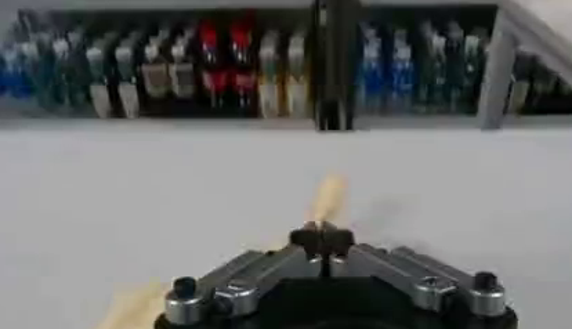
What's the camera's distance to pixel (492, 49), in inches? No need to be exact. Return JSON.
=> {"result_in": 34}
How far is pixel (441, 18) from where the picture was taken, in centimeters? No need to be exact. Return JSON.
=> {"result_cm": 118}
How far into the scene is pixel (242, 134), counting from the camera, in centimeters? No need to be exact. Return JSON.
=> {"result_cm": 37}
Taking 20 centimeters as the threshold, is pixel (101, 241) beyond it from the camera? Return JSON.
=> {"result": true}
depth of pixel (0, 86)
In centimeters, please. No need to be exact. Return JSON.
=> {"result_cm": 119}
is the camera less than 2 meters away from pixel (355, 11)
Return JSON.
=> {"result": true}
